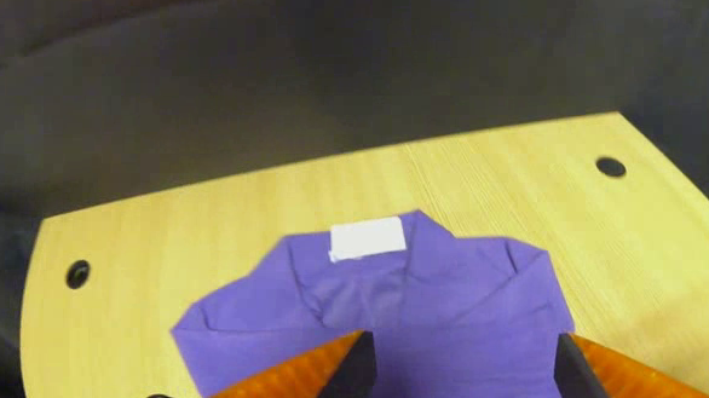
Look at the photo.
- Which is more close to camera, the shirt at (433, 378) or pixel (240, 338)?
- the shirt at (433, 378)
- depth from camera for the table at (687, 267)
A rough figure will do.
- 39 cm
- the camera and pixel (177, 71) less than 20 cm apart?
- no
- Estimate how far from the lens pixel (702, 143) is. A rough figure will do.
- 60 cm
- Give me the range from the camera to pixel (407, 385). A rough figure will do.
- 35 cm
